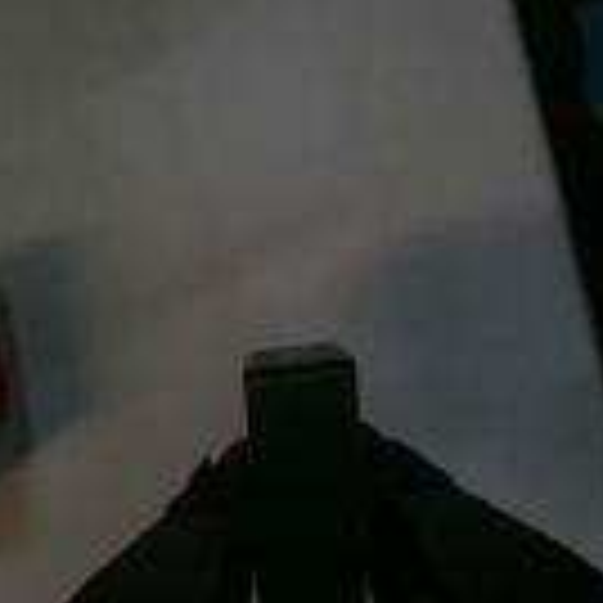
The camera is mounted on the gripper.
depth of pixel (209,186)
[A] 19 cm
[B] 30 cm
A
The white board at pixel (141,87) is how far from the camera?
[A] 106 cm
[B] 19 cm
[C] 60 cm
[D] 33 cm
B
Is pixel (285,551) further back in the scene than pixel (299,74)?
[A] Yes
[B] No
B
Please report the distance between the lens and pixel (33,245).
[A] 5 cm
[B] 19 cm
[C] 10 cm
B
I need to know: is pixel (506,425) nearer the camera than pixel (357,434) is?
[A] No
[B] Yes
A
Estimate depth: pixel (308,6).
[A] 89 cm
[B] 9 cm
[C] 19 cm
[D] 41 cm
C
Work out how far pixel (285,551) is from the white board at pixel (141,87).
[A] 12 cm
[B] 4 cm
[C] 2 cm
[D] 7 cm
A
